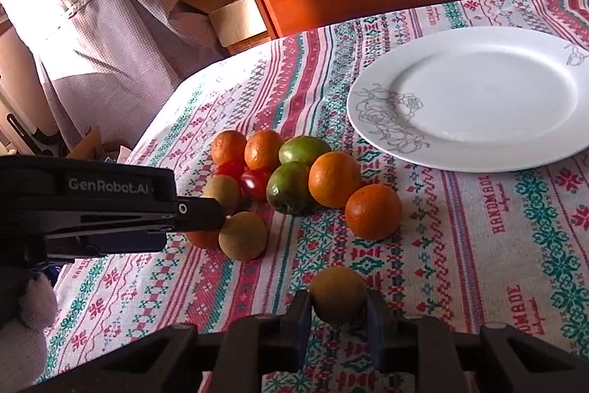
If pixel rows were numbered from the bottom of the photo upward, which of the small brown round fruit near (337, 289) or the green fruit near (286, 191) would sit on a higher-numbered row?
the green fruit
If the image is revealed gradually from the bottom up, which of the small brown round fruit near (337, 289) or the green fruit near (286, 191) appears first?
the small brown round fruit
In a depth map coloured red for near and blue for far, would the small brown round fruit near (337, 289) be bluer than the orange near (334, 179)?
no
